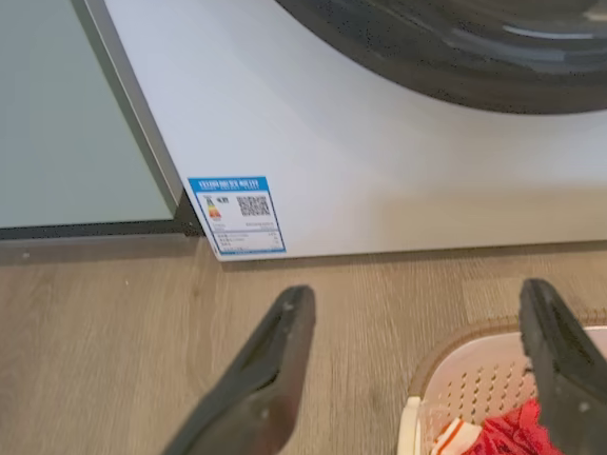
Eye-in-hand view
What distance is the surface at (395,54) from the camera at? Reply in plain English. -> The camera is 33.4 cm from the surface at (395,54).
What distance is the surface at (150,270) from the camera at? Reply in plain English. -> The camera is 62.4 cm from the surface at (150,270).
What distance is the surface at (115,432) from the camera at? Reply in plain English. -> The camera is 50.6 cm from the surface at (115,432).
What distance is the surface at (21,420) from the camera at? Reply in plain English. -> The camera is 53.2 cm from the surface at (21,420).
What distance is the surface at (174,157) from the camera at? Reply in plain English. -> The camera is 46.5 cm from the surface at (174,157).
What distance is the surface at (99,344) from the camera at? Reply in plain English. -> The camera is 57.2 cm from the surface at (99,344).
